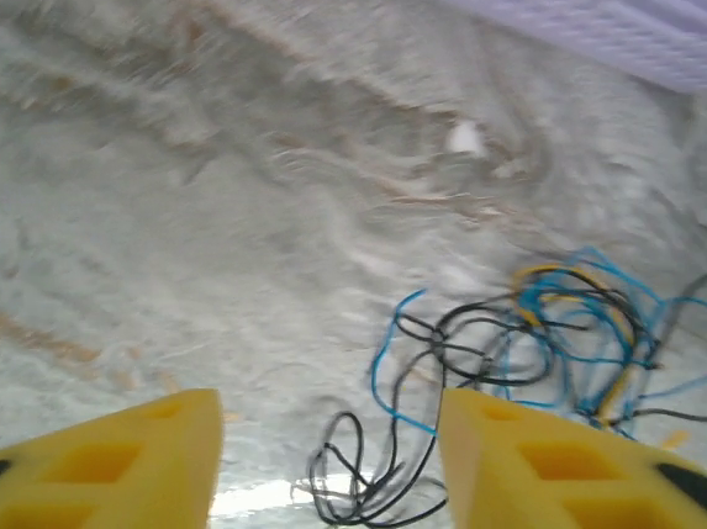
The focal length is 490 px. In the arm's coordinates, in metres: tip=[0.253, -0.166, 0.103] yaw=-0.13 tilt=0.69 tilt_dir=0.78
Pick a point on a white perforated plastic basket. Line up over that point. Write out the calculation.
White perforated plastic basket: pixel (626, 1)
Going straight down, the gripper lands at: (214, 349)
Error right in the picture: about 0.158 m
Error up in the picture: about 0.142 m
Picture right, in the arm's axes = (cos(yaw), sin(yaw)) = (cos(-0.13), sin(-0.13)) = (0.992, -0.130)
Picture up, in the arm's axes = (-sin(yaw), cos(yaw)) = (0.130, 0.992)
Move = error right * picture right + error up * picture up = 0.158 * (0.992, -0.130) + 0.142 * (0.130, 0.992) = (0.175, 0.120) m
Goal = tip + move = (0.253, -0.166) + (0.175, 0.120) = (0.428, -0.046) m
Length of the move = sqrt(0.175^2 + 0.120^2) = 0.212 m
Lined up before the move (within 0.02 m)? 0.212 >= 0.02, so no
